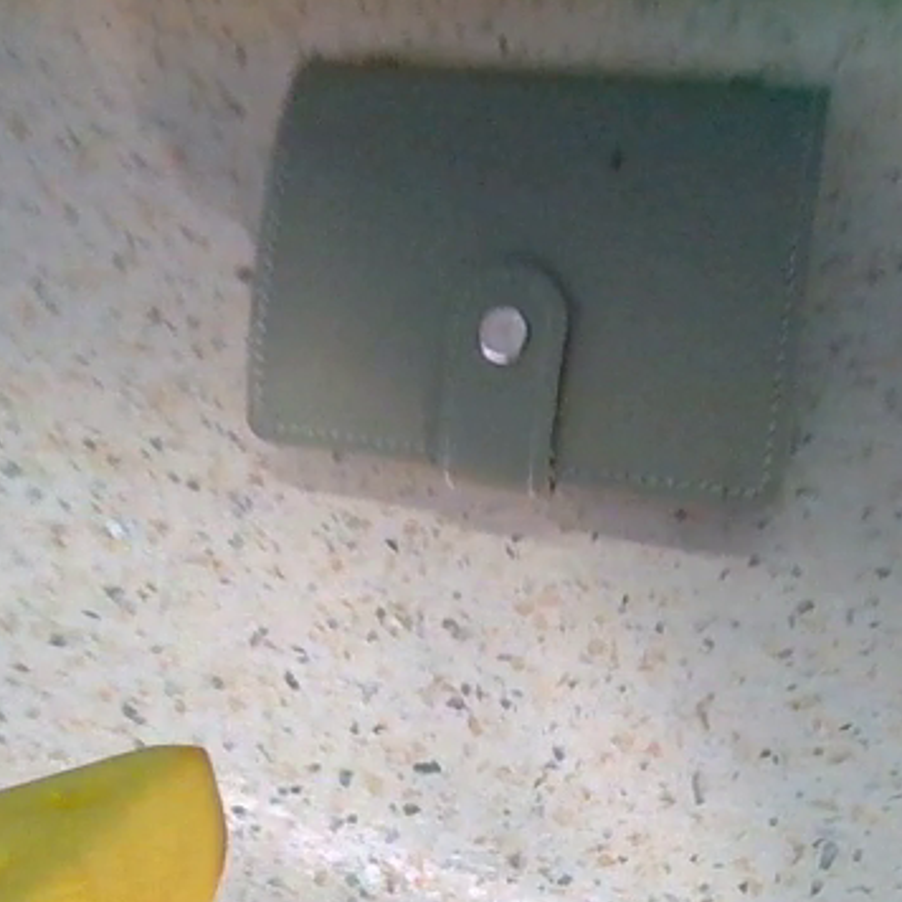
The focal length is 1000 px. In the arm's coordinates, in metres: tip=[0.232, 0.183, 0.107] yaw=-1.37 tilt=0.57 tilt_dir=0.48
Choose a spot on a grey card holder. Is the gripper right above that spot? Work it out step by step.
Grey card holder: pixel (535, 277)
Spot straight below the gripper: (705, 650)
Error right in the image ≈ -0.026 m
Error up in the image ≈ 0.069 m
Image right, in the arm's axes = (cos(yaw), sin(yaw)) = (cos(-1.37), sin(-1.37)) = (0.199, -0.980)
Image up, in the arm's axes = (-sin(yaw), cos(yaw)) = (0.980, 0.199)
Move = error right × image right + error up × image up = -0.026 × (0.199, -0.980) + 0.069 × (0.980, 0.199) = (0.062, 0.039) m
Goal = tip + move = (0.232, 0.183) + (0.062, 0.039) = (0.294, 0.222) m
Length of the move = √(0.062² + 0.039²) = 0.073 m
Lined up (within 0.02 m)? 0.073 ≥ 0.02, so no
